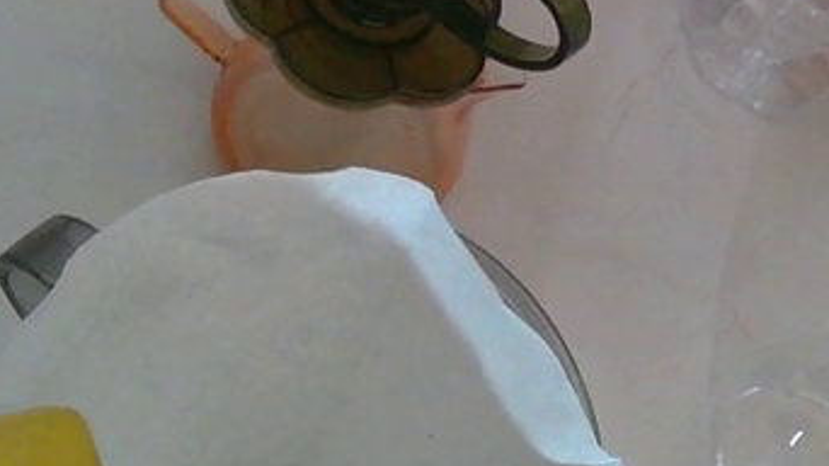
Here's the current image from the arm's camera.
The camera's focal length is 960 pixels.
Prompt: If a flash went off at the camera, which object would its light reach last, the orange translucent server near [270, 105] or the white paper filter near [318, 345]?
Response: the orange translucent server

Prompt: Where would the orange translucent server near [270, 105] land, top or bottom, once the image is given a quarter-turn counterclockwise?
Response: bottom

